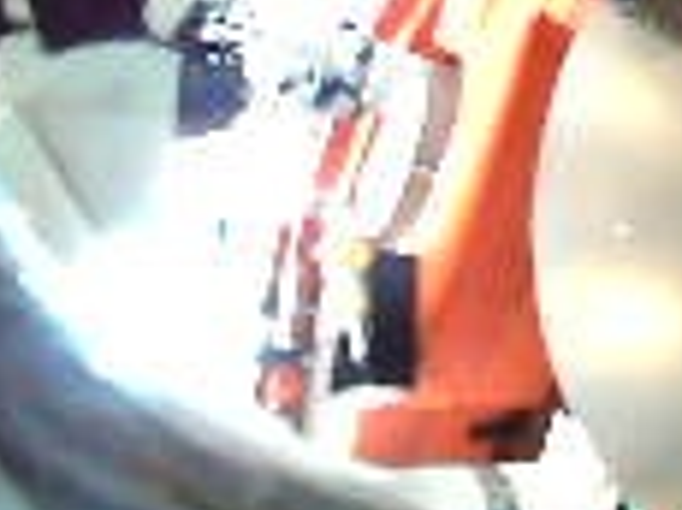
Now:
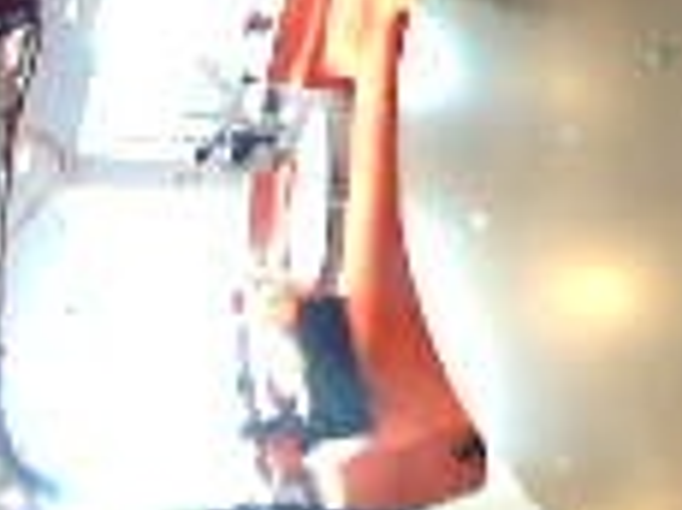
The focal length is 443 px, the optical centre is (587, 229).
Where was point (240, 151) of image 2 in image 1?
[322, 92]
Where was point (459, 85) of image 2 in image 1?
[633, 118]
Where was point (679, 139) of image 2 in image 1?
out of view
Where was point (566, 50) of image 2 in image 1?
out of view
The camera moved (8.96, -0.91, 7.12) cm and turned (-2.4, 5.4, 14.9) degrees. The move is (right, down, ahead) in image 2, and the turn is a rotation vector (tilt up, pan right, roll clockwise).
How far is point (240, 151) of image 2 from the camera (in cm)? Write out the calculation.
In image 1: (322, 92)
Lens distortion: too large to triangulate
Depth ≈ 393.6 cm
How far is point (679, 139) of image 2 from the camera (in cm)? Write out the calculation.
In image 1: out of view, so can't triangulate
Depth ≈ 26.2 cm
